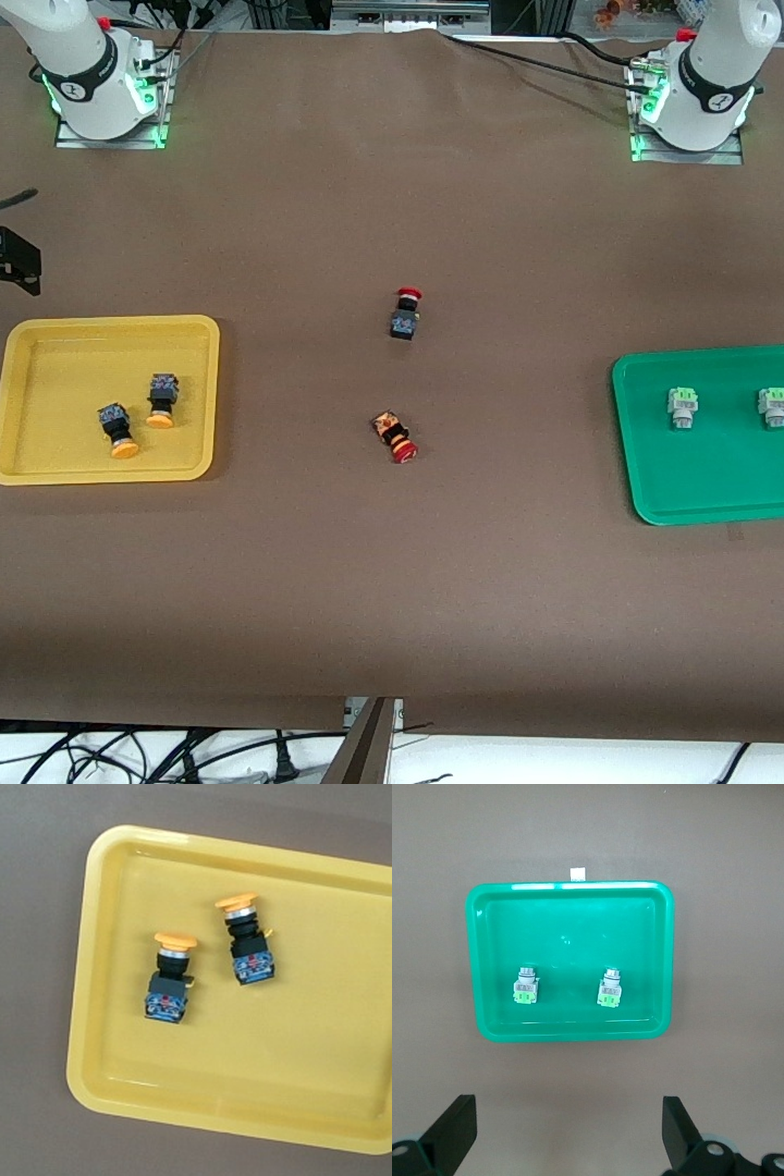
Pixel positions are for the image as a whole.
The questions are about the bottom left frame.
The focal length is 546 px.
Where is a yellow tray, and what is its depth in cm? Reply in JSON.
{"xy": [349, 1037], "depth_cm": 52.6}
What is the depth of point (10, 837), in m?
0.495
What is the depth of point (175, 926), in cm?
51.0
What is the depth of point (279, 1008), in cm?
52.3
